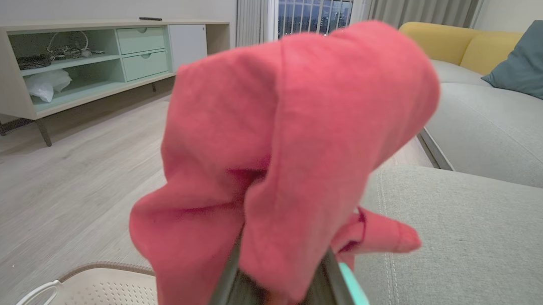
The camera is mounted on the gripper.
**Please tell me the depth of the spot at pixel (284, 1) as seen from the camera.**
About 348.6 centimetres from the camera.

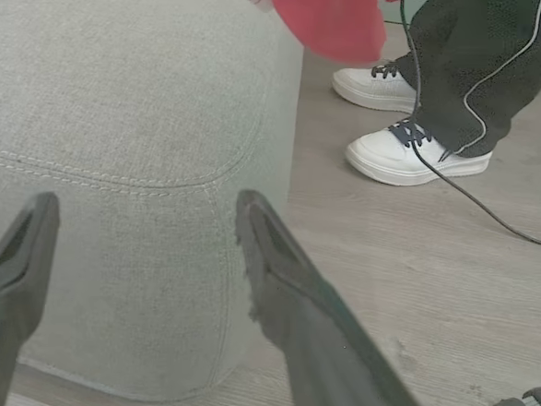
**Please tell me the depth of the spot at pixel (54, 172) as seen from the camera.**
About 27.4 centimetres from the camera.

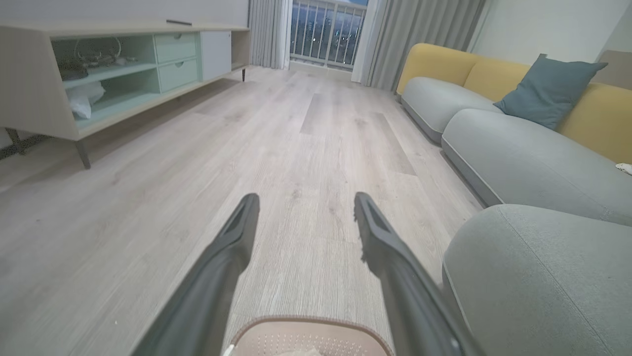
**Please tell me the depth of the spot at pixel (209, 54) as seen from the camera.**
About 162.0 centimetres from the camera.

